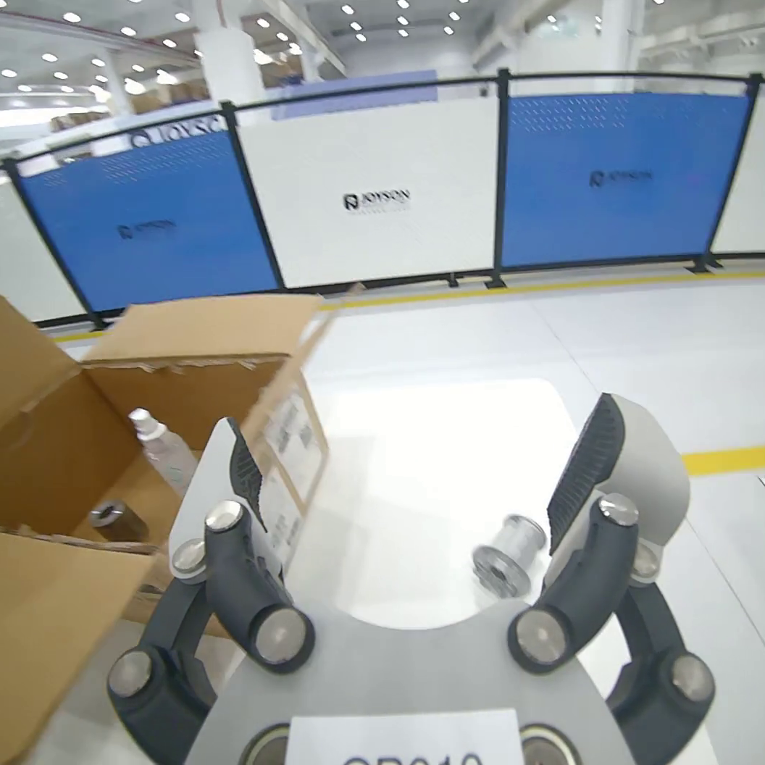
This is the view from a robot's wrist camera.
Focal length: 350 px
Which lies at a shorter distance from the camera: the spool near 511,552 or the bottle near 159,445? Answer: That would be the spool.
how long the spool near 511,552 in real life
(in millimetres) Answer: About 72 mm, I think.
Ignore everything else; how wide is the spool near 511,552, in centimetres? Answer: 5 cm or so.
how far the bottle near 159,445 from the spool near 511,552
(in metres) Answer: Looks like 0.37 m.
